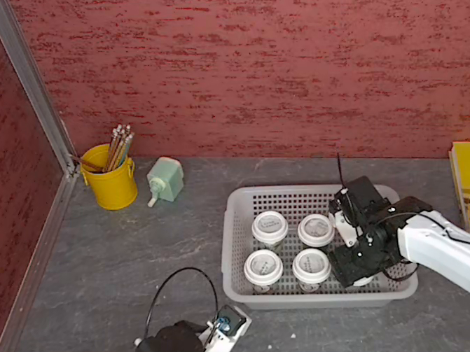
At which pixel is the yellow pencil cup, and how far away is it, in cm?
(115, 189), 110.5 cm
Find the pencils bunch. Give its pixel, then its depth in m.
(120, 140), 1.042 m
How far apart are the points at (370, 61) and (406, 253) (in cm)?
52.5
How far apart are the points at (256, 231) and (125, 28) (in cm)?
47.7
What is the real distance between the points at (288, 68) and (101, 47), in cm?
38.4
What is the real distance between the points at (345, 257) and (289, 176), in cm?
39.1
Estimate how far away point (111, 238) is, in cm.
108.6
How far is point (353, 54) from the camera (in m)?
1.04
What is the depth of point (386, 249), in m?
0.71
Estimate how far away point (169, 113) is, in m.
1.16
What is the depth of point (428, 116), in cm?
117.0
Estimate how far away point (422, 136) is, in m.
1.22
